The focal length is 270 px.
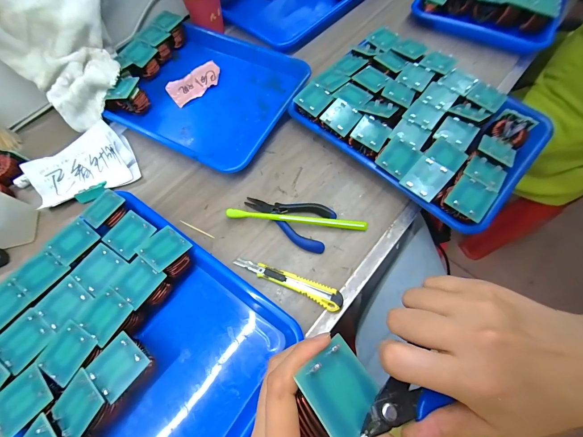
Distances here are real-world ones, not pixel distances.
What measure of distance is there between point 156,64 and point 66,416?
1.734 feet

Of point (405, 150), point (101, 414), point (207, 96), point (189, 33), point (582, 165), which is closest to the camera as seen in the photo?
point (101, 414)

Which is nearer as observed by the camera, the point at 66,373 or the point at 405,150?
the point at 66,373

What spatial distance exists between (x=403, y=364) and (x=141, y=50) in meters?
0.593

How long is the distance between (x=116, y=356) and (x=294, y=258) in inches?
8.47

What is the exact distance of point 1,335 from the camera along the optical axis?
11.04 inches

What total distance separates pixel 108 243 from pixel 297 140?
11.76 inches

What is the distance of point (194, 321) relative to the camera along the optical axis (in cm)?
32.5

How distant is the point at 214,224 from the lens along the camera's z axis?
1.239 feet

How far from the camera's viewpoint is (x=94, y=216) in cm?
33.5

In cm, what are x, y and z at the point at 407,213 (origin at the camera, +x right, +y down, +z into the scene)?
(16.1, -0.6, 37.2)

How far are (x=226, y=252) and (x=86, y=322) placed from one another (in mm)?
165

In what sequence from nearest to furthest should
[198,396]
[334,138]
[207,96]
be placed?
1. [198,396]
2. [334,138]
3. [207,96]

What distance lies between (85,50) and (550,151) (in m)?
1.071

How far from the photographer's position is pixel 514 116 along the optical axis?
0.388m

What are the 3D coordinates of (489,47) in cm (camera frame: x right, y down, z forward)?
(39.0, -33.8, 53.0)

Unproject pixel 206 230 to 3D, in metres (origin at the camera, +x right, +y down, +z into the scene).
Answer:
(-0.119, 0.017, 0.374)

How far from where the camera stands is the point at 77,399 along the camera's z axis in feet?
0.841

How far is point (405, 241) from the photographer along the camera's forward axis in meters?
0.423

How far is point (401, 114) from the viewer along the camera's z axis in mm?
396

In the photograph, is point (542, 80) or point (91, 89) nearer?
point (91, 89)

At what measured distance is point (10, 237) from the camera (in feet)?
1.162

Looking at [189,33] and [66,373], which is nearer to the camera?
[66,373]
